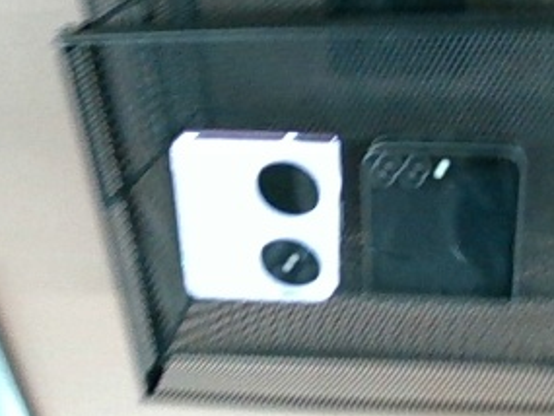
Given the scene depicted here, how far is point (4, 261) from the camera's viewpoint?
1.954 ft

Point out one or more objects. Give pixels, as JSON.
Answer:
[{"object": "mesh rack", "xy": [366, 216]}]

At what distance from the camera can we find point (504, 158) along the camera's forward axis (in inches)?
12.57

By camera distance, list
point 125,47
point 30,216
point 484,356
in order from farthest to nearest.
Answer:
point 30,216 → point 484,356 → point 125,47

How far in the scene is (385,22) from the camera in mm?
302

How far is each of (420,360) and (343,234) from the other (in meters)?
0.096

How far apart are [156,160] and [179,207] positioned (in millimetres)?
60

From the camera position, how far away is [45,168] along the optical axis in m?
0.545

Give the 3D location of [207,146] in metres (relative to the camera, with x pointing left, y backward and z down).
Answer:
(0.031, -0.345, -0.028)

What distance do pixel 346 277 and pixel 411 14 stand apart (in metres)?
0.136

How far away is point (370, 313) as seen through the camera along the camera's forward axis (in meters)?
0.434

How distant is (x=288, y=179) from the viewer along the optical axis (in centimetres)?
34.5

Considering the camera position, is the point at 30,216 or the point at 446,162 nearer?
the point at 446,162

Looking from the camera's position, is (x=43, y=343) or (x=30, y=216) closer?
(x=30, y=216)

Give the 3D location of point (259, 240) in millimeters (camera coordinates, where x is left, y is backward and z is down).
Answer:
(7, -362, 15)

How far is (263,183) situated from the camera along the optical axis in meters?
0.348

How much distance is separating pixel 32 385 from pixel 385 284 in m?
0.403

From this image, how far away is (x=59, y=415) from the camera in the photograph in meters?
0.669
